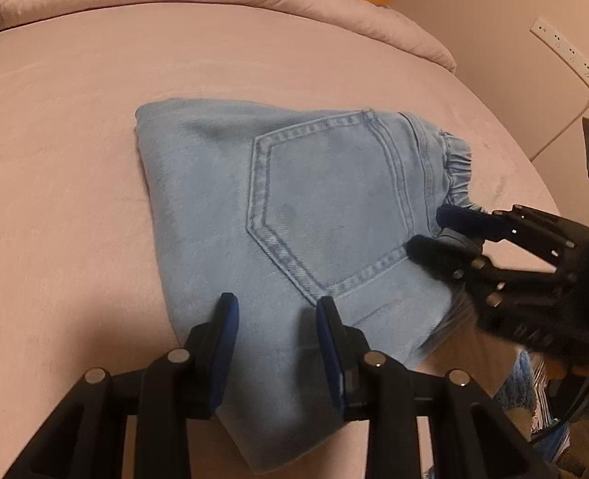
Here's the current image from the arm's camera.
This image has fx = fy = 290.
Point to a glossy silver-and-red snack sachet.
not in this picture
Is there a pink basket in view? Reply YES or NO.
NO
